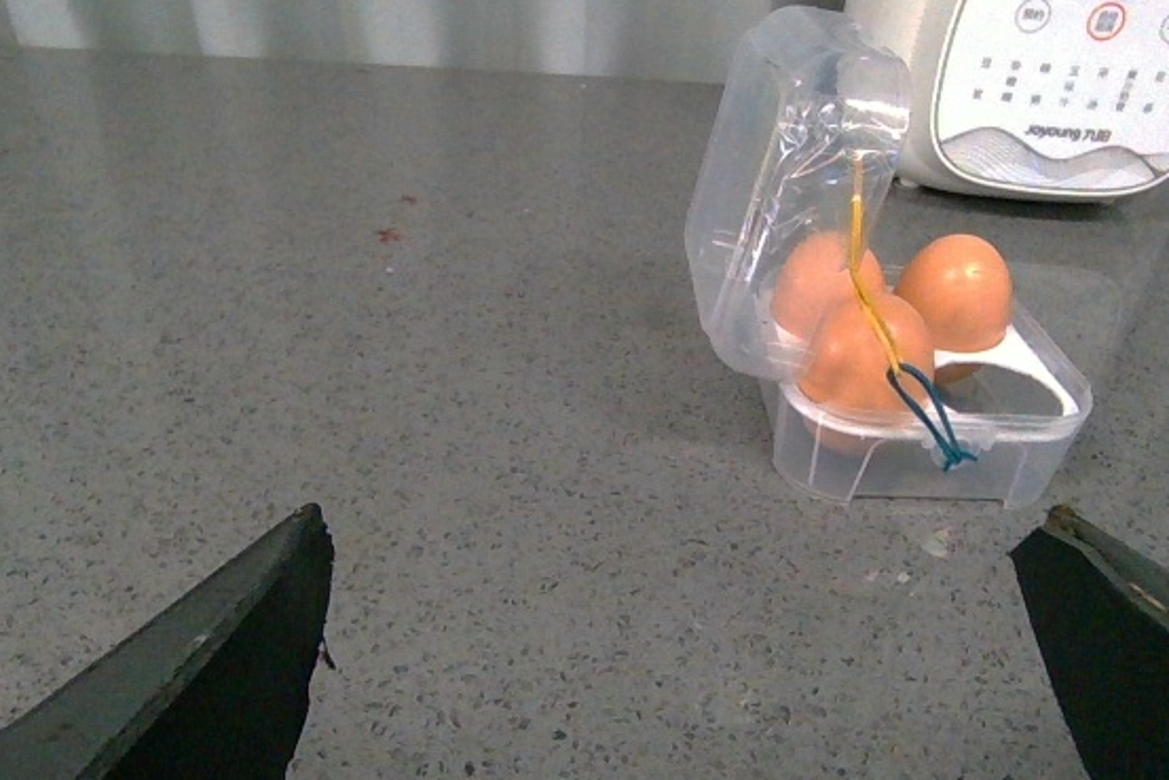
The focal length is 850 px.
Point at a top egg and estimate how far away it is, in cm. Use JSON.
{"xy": [960, 284], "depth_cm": 29.3}
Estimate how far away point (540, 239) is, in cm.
43.4
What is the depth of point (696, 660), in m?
0.214
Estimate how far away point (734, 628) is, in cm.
22.3
